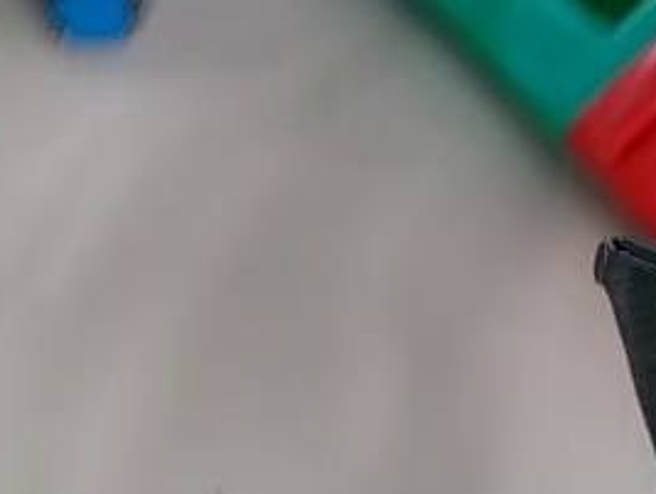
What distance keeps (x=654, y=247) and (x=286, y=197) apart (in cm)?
17.4

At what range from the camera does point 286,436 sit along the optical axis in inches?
8.44

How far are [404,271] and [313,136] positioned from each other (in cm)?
5.7

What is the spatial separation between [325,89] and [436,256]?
0.244 ft

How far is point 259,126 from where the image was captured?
0.287 metres

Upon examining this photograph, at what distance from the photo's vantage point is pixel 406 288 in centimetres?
24.9

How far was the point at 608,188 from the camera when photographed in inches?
10.14

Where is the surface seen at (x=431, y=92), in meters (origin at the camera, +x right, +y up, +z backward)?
(0.032, 0.049, -0.308)

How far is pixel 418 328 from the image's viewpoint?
24.1 centimetres

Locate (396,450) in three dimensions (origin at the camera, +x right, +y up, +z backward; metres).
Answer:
(0.014, -0.044, -0.216)

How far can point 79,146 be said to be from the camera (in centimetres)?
27.1

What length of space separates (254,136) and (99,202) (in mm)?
52

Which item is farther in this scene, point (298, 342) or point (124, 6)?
point (124, 6)

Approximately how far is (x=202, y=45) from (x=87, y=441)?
0.151m

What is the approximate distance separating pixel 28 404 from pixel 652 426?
0.488 ft

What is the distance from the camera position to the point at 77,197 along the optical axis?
25.7 centimetres

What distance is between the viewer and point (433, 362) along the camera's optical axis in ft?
0.770

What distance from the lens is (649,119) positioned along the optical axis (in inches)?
9.77

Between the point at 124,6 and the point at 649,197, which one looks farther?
the point at 124,6

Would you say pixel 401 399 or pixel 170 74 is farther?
pixel 170 74

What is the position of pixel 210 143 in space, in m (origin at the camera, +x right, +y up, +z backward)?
(-0.034, 0.030, -0.279)
